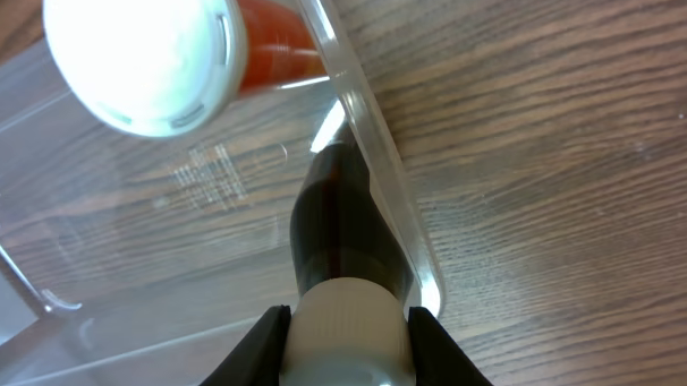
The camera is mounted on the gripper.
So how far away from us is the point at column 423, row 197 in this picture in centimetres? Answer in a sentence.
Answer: The point at column 423, row 197 appears at a camera distance of 21.1 cm.
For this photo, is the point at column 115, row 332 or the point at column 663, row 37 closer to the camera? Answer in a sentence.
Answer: In the comparison between the point at column 115, row 332 and the point at column 663, row 37, the closer to the camera is the point at column 663, row 37.
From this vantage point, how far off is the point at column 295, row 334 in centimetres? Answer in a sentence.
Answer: From the viewpoint of this photo, the point at column 295, row 334 is 7.9 cm away.
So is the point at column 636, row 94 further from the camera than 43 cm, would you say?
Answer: No
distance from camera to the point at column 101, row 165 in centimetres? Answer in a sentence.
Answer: The z-distance from the camera to the point at column 101, row 165 is 23.7 cm.
